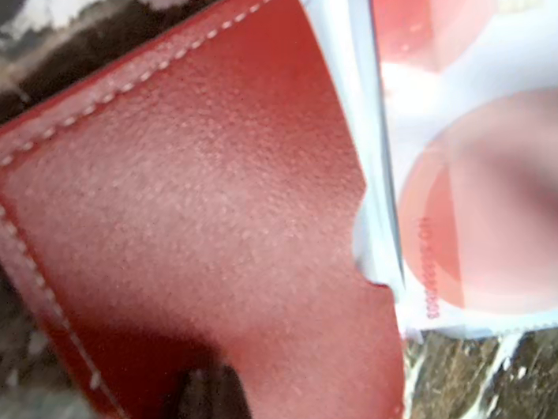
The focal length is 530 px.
is the camera less than 0.17 meters away from the surface at <335, 350>
Reply YES or NO. -> YES.
Quick check: how far is the surface at <395, 14> from the surface at <555, 269>? Answer in metres. -> 0.068 meters.
Work out how far the surface at <555, 269> is from the camera's viewpoint. Answer in metres. -> 0.133 meters.
Is the surface at <423, 50> more remote from the camera than the surface at <499, 274>? Reply YES or NO. -> NO.
Which one is deeper in the image, the surface at <305, 292> or the surface at <196, 220>? -> The surface at <305, 292>.
How far is it from the surface at <335, 350> over to the surface at <196, 220>? Answer in metres. -> 0.049 meters.
